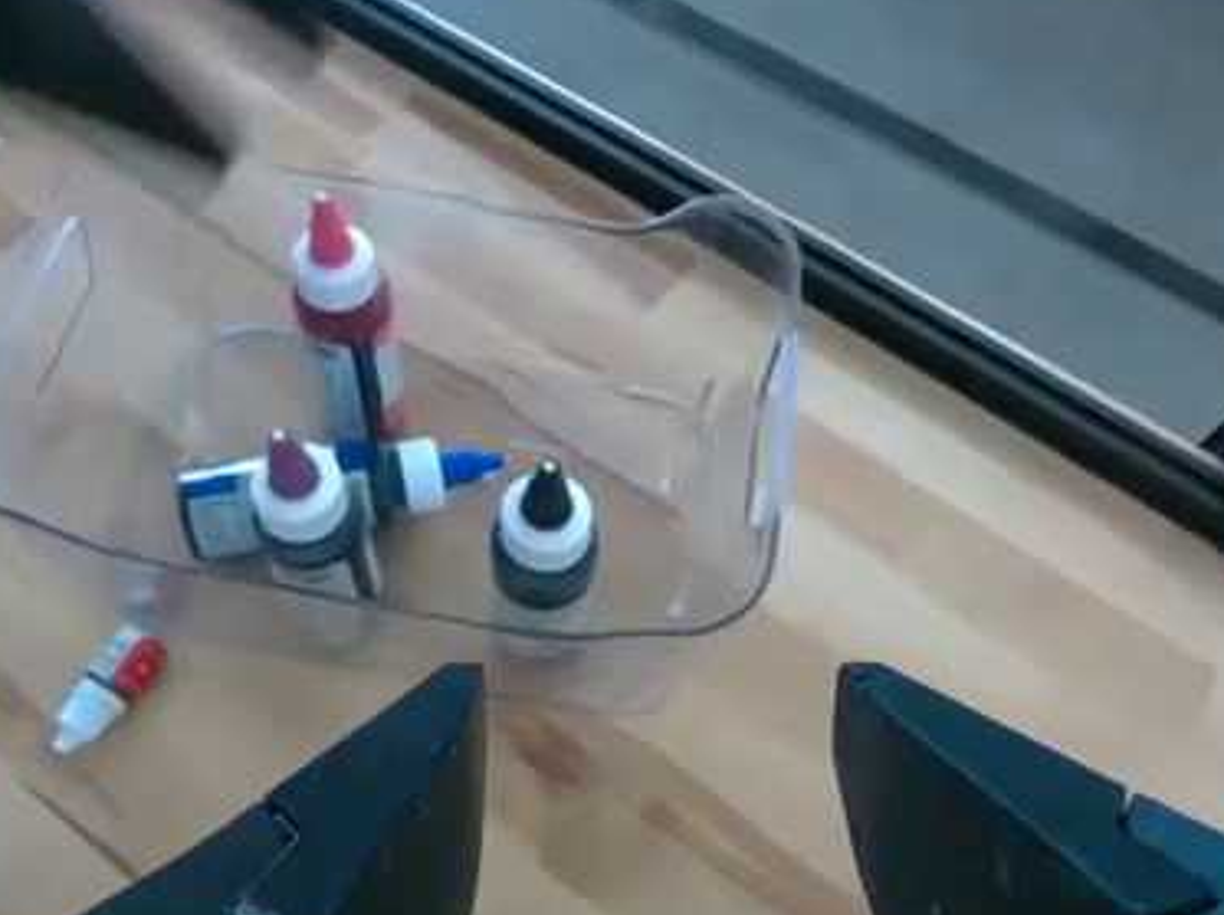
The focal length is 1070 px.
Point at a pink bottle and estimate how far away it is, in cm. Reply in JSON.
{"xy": [342, 286], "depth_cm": 31.1}
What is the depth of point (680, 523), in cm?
43.5
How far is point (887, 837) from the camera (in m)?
0.094
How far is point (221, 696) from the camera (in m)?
0.389
